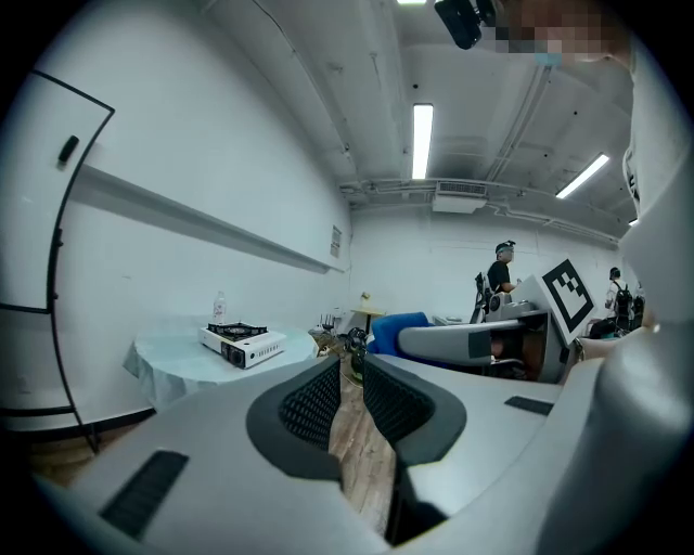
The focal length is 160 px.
Q1. Tell me how far it is between the surface at (478, 233) and the surface at (204, 309).
A1. 4.38 meters

Q2. What's the 3D distance the surface at (267, 244) to the surface at (253, 182)?
A2. 0.65 meters

Q3. I'm trying to figure out how much farther back the surface at (290, 236) is than the surface at (204, 309). Any idea?
A3. 0.74 meters

